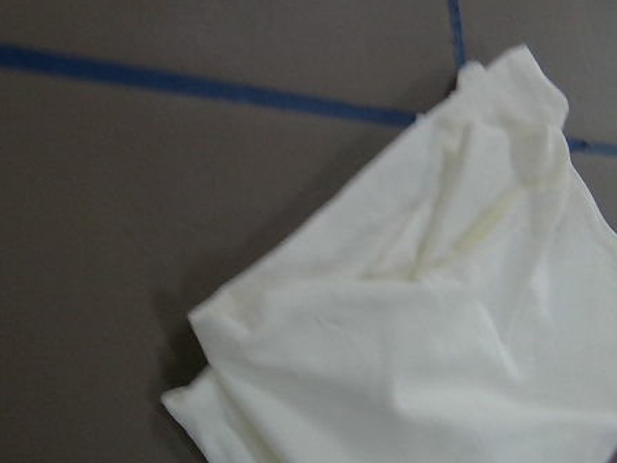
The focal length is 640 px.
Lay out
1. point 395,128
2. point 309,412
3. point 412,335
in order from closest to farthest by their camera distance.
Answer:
point 309,412 → point 412,335 → point 395,128

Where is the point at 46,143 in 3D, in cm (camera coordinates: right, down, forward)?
(-10.8, -3.6, 26.2)

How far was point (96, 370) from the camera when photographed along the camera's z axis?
0.261m

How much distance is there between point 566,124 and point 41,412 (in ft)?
1.289

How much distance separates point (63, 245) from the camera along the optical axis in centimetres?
26.1

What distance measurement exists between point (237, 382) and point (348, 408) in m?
0.055

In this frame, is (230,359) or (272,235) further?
(272,235)

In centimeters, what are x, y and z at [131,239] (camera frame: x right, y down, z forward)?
(-7.7, 0.4, 27.6)

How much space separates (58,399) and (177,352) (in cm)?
5.2

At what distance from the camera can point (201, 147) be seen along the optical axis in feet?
0.993

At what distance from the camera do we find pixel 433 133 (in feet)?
1.212

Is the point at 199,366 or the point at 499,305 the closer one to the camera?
the point at 199,366

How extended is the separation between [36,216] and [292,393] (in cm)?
12.9

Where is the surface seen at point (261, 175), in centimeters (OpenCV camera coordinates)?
(-2.3, -2.8, 32.0)

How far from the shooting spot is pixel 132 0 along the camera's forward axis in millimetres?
292

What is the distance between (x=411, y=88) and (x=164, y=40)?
0.513ft

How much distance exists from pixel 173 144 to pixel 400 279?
12.9 cm

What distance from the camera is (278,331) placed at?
27.3 centimetres

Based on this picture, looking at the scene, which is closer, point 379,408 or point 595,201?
point 379,408

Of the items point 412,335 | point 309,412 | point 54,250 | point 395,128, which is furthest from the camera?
point 395,128

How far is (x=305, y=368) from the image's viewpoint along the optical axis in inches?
10.89

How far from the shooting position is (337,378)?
0.928ft

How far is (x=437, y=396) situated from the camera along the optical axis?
314 millimetres
